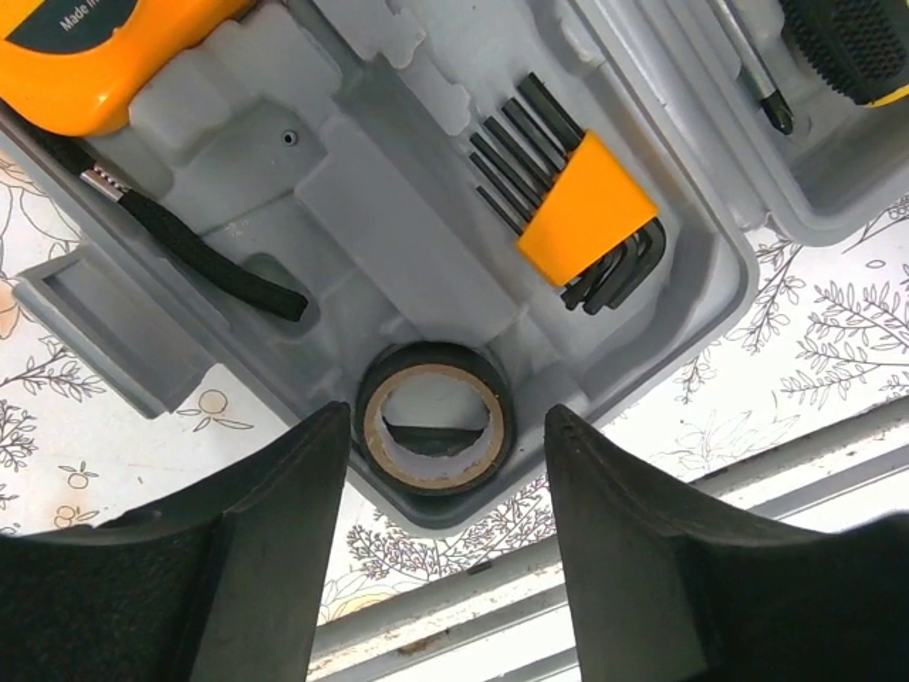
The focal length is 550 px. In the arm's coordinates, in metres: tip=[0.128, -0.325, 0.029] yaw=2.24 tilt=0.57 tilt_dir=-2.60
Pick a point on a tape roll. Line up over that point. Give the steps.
Tape roll: at (423, 461)
Where the gripper would land: (441, 403)
Gap right in the picture ≈ -0.005 m
Gap up in the picture ≈ -0.018 m
Picture right, in the arm's axes = (cos(yaw), sin(yaw)) = (cos(2.24), sin(2.24)) = (-0.620, 0.784)
Picture up, in the arm's axes = (-sin(yaw), cos(yaw)) = (-0.784, -0.620)
Move = gap right × picture right + gap up × picture up = -0.005 × (-0.620, 0.784) + (-0.018) × (-0.784, -0.620) = (0.017, 0.007) m
New position = tip + move = (0.128, -0.325) + (0.017, 0.007) = (0.145, -0.318) m
Distance to move = √(0.017² + 0.007²) = 0.018 m
Lined up before moving (within 0.02 m)? 0.018 < 0.02, so yes
